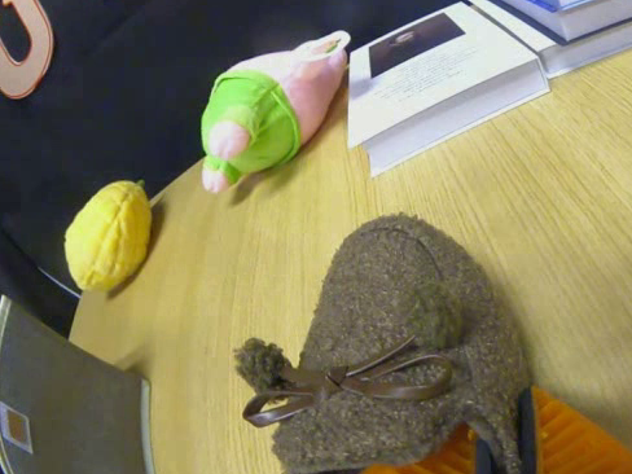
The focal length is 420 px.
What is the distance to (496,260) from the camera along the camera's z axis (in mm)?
204

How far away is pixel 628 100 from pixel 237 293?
0.34m

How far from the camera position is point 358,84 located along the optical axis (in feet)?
1.32

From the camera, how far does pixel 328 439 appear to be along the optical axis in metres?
0.11

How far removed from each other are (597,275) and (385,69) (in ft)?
1.06

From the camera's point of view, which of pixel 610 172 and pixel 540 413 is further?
pixel 610 172

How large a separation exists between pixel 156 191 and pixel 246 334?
64.6 cm

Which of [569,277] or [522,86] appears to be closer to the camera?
[569,277]

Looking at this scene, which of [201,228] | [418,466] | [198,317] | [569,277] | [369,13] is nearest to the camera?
[418,466]

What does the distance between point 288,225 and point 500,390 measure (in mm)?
271

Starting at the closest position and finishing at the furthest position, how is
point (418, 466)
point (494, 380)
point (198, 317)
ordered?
point (418, 466) < point (494, 380) < point (198, 317)

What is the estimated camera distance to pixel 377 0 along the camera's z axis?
1.876 ft

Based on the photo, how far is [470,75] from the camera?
0.932ft

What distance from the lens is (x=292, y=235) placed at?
35.3 centimetres

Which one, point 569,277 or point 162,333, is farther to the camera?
point 162,333

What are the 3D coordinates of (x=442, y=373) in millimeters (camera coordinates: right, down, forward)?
(35, 47, 118)

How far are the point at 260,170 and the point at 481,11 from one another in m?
0.32

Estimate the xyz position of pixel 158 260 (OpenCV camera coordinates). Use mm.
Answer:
(-218, 36, 545)

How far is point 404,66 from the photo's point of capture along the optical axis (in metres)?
0.37

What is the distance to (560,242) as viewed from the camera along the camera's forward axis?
7.18 inches

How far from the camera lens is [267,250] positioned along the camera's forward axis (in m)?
0.36

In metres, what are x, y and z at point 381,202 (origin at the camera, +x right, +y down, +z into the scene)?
(0.046, -0.028, 0.300)

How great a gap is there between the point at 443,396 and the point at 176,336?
335 millimetres
